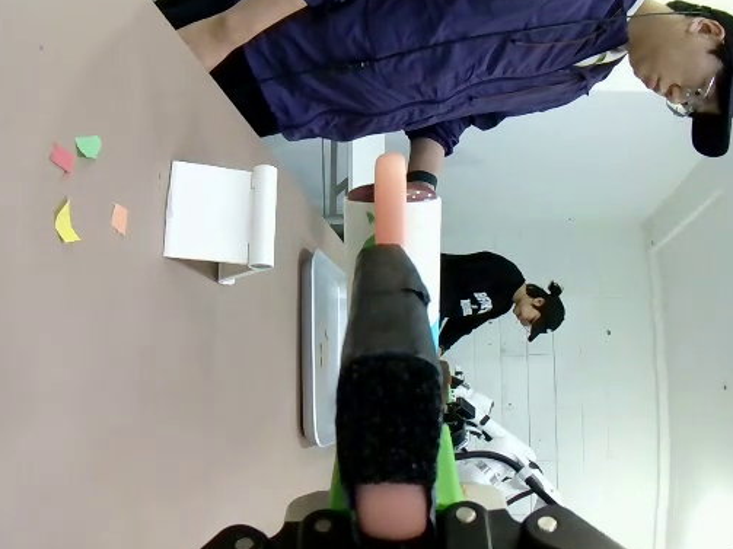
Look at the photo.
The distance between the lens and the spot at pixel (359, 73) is 78.1cm.
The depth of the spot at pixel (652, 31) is 74.6cm.
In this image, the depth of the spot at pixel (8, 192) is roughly 29.1cm.
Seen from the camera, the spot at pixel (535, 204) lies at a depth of 418.3cm.
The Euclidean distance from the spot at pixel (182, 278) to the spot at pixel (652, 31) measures 82.7cm.
